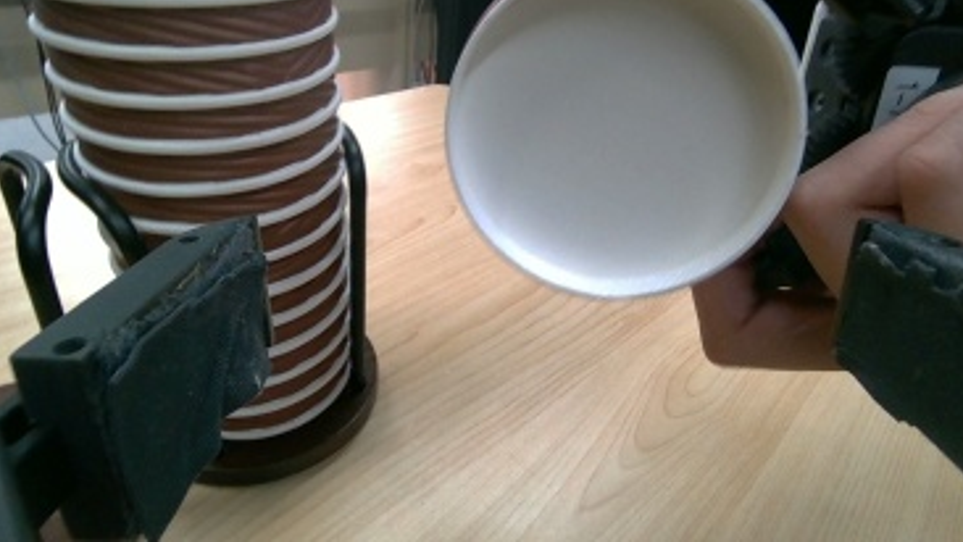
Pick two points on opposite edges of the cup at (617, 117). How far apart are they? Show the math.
Physical size ≈ 6.5 cm
Opposite edges: (448, 117), (803, 117)
Apparent size = 803 - 448 = 355 px
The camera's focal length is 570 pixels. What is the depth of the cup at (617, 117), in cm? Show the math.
Distance from the camera = focal length * physical size / apparent size = 570 * 6.5 / 355 = 10.4 cm
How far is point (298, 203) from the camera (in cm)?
19.3
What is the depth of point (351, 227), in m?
0.229
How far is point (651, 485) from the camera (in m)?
0.252
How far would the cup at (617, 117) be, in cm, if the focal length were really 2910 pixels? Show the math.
Distance from the camera = focal length * physical size / apparent size = 2910 * 6.5 / 355 = 53.3 cm
